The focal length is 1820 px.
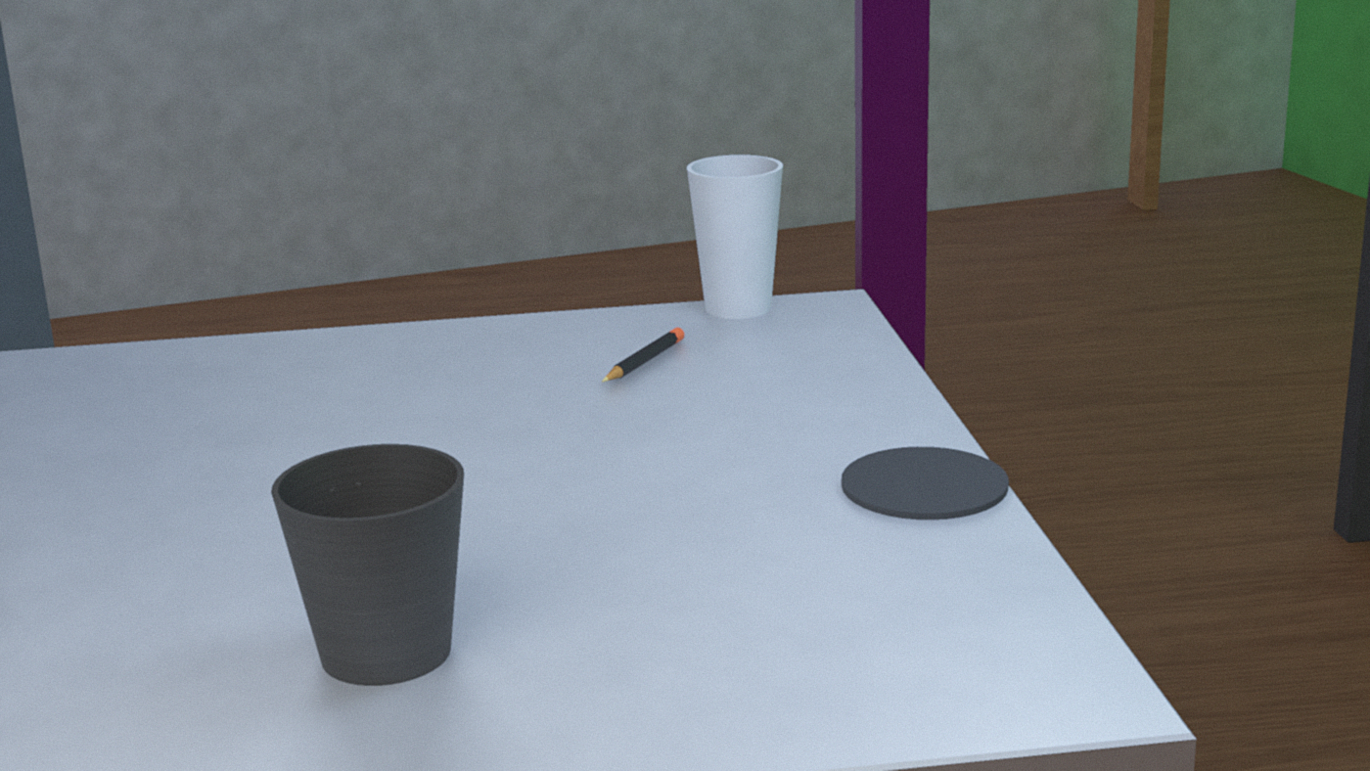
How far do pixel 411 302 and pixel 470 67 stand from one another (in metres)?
0.518

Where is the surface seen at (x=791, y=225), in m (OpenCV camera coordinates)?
(0.244, -0.368, 4.181)

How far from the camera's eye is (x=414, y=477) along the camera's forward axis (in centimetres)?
85.4

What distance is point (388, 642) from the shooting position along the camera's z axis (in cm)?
80.9

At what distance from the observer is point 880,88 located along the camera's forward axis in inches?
87.36

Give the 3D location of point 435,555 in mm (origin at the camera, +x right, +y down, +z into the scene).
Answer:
(-110, 75, 804)

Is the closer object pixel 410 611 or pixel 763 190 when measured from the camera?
pixel 410 611

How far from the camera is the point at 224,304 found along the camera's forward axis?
12.406 feet

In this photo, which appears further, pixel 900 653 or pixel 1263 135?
pixel 1263 135

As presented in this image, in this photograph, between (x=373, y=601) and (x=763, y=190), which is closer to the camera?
(x=373, y=601)

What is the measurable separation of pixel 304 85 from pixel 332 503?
9.928 ft

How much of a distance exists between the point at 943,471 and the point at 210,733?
0.429 metres

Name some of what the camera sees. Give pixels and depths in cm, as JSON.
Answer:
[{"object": "coaster", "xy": [925, 482], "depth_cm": 99.9}]

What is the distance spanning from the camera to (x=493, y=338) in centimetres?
126.4

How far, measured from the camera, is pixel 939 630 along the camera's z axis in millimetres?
850

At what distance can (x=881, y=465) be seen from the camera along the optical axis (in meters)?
1.024

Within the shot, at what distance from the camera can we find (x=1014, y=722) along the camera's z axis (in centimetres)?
77.2

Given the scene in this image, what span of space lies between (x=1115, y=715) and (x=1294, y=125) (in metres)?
4.005
